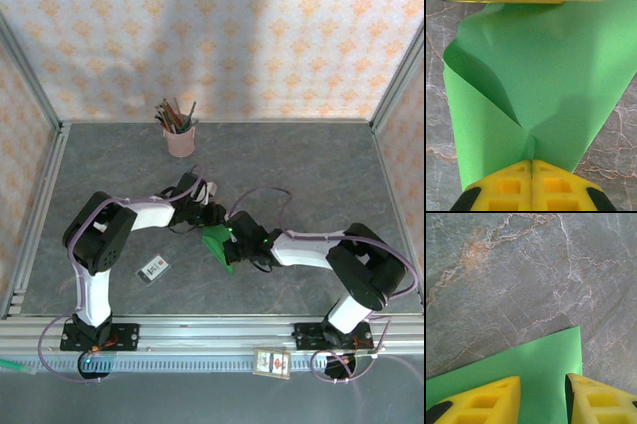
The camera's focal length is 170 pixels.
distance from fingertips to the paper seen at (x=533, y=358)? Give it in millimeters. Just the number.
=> 14
